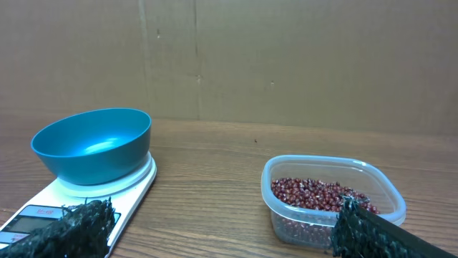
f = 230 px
the white scale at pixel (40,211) distance from fingertips (cm)	34.3
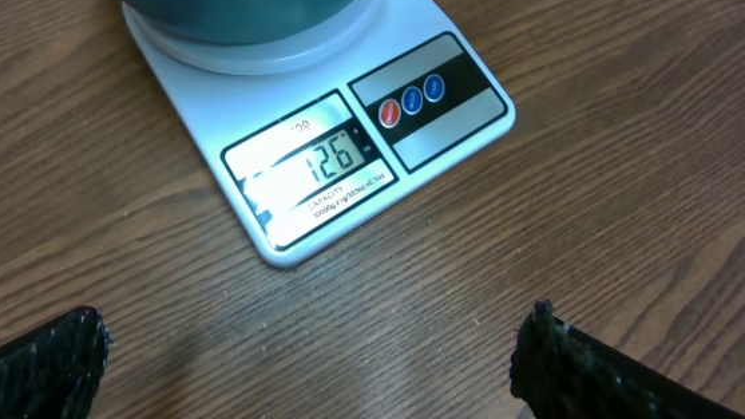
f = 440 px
the white scale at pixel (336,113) distance from fingertips (cm)	13.7
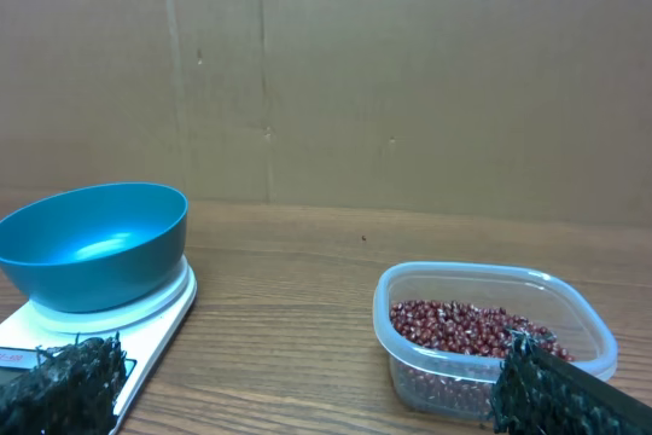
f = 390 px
the white scale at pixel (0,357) distance from fingertips (cm)	34.4
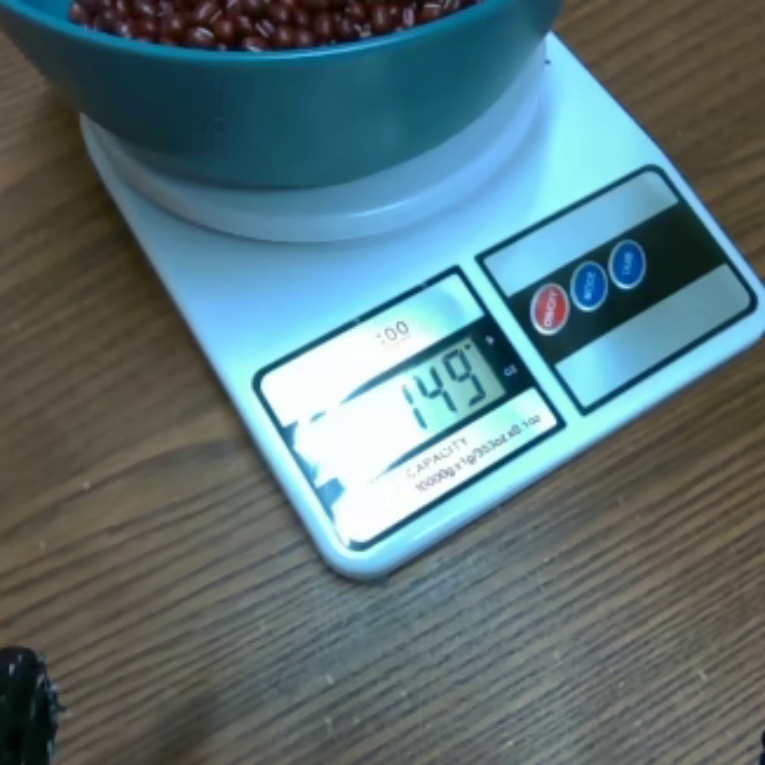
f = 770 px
the white scale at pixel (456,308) distance from fingertips (cm)	13.7
